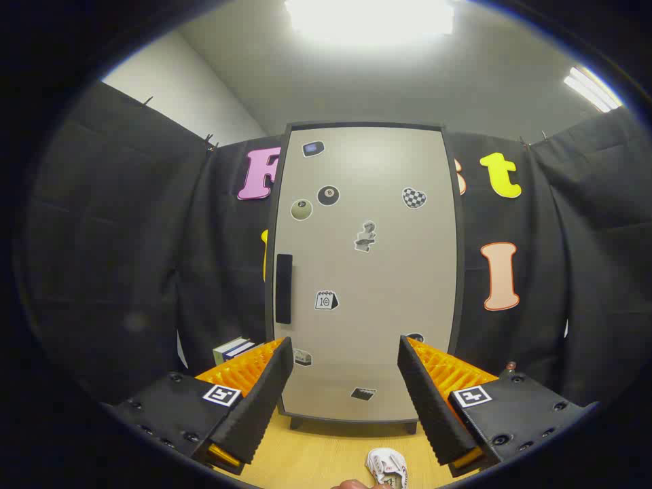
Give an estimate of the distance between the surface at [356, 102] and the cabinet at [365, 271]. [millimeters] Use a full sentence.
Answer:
The Euclidean distance from the surface at [356, 102] to the cabinet at [365, 271] measures 2582 millimeters.
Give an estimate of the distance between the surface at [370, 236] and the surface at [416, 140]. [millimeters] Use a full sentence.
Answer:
The Euclidean distance from the surface at [370, 236] to the surface at [416, 140] measures 271 millimeters.
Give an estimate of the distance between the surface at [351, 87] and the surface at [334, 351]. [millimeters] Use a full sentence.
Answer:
The Euclidean distance from the surface at [351, 87] to the surface at [334, 351] measures 2703 millimeters.
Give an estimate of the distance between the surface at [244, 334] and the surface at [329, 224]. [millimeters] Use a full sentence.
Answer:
The Euclidean distance from the surface at [244, 334] to the surface at [329, 224] measures 765 millimeters.
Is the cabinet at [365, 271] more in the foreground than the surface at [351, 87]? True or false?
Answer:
True.
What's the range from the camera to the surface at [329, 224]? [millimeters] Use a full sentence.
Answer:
In this image, the depth of the surface at [329, 224] is roughly 422 millimeters.
